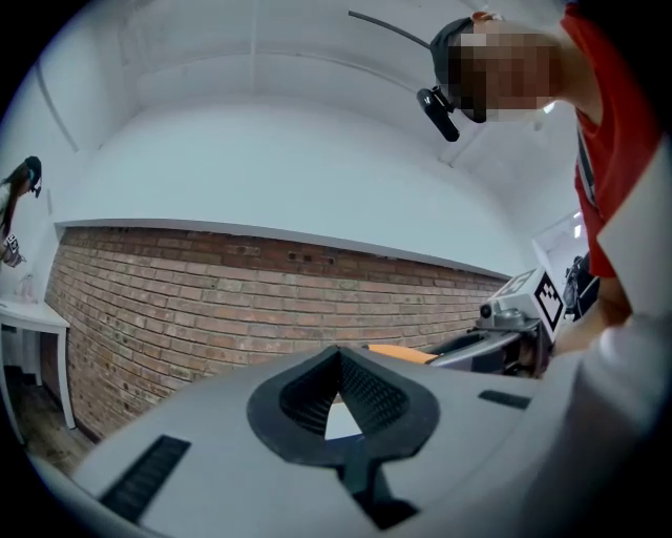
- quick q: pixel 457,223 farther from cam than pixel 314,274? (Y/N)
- Y
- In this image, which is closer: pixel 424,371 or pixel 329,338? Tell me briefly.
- Pixel 424,371, it seems.
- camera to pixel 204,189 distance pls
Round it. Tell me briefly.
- 58 centimeters or so.
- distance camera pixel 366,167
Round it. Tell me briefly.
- Depth: 96 centimeters.
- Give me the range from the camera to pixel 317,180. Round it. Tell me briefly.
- Roughly 79 centimeters from the viewpoint.
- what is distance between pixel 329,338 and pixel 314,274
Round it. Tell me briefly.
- The distance is about 30 centimeters.
